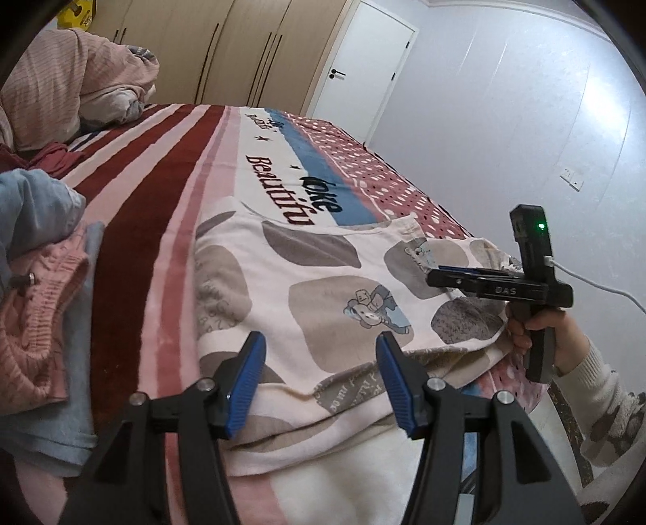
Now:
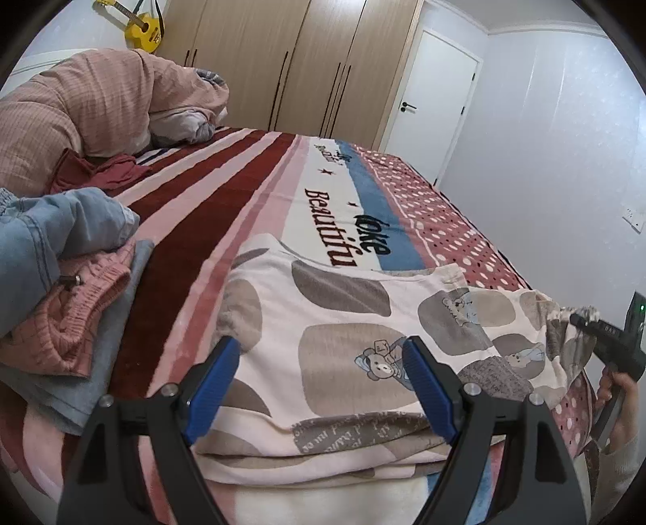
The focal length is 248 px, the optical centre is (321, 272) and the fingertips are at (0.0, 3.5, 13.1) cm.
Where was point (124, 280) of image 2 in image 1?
[83, 268]
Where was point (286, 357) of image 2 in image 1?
[283, 319]
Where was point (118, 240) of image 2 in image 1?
[66, 227]
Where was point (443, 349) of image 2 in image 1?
[415, 293]
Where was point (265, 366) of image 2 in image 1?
[266, 332]
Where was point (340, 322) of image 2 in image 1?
[320, 277]
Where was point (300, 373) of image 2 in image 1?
[302, 333]
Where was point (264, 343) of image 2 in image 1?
[257, 308]
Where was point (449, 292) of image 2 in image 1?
[408, 242]
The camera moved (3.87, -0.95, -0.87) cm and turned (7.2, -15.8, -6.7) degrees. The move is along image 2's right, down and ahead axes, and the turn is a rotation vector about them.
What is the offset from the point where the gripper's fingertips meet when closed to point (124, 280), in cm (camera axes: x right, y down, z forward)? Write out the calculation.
In image 1: (83, 268)
Lens distortion: too large to triangulate
Estimated depth ≈ 15.2 cm
Right of the camera ≈ -15.8 cm
Down from the camera ≈ 0.7 cm
Offset = (right, down, depth) − fingertips = (-15.8, 0.7, 15.2) − (0.0, 3.5, 13.1) = (-15.8, -2.8, 2.1) cm
Between the fingers? no
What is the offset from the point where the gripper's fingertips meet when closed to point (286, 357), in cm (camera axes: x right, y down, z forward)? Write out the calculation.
In image 1: (283, 319)
Lens distortion: small
Corrected for the turn = (283, 319) rotated by (-7.2, 15.8, 6.7) degrees = (344, 351)
Disparity in x = 344 − 286 = 58 px
Pixels from centre = 344 − 321 = 23 px
Depth = (focal length × move right − pixels from centre × move ahead) / disparity = (248 × 3.87 − 23 × (-0.87)) / 58 = (959.76 − (-20.01)) / 58 = 979.77 / 58 = 16.9 cm
Right of the camera ≈ -2.5 cm
Down from the camera ≈ 6.1 cm
Offset = (right, down, depth) − fingertips = (-2.5, 6.1, 16.9) − (0.0, 3.5, 13.1) = (-2.5, 2.6, 3.8) cm
Between the fingers? no
